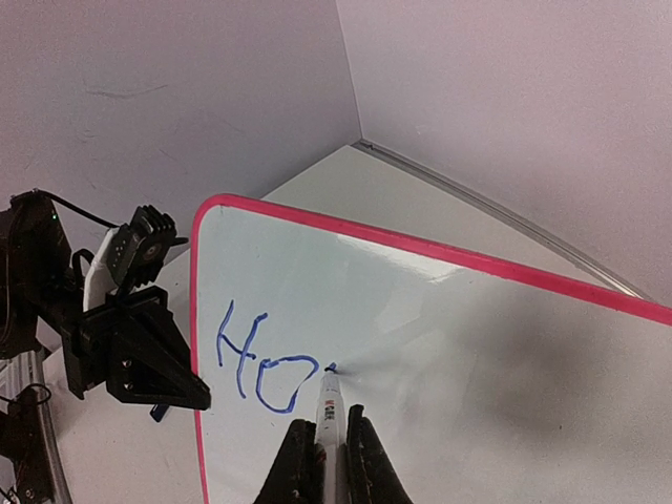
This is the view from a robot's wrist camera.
(1) Kindly provide the distance between the slim white marker @ (x=330, y=404) and the spot at (x=602, y=482). Reply in plain English.
Solution: Roughly 13.7 cm in a straight line.
(2) Tell me the distance from the viewpoint to the slim white marker @ (x=330, y=404). Reply in plain English.
Solution: I'd say 9.8 cm.
(3) Compute the depth of the spot at (x=42, y=282) in camera coordinates. Reply in plain English.
Solution: The camera is 22.4 cm from the spot at (x=42, y=282).
(4) From where this photo was taken, how far away is the spot at (x=105, y=437)? Reply in plain English.
Solution: I'd estimate 37.0 cm.
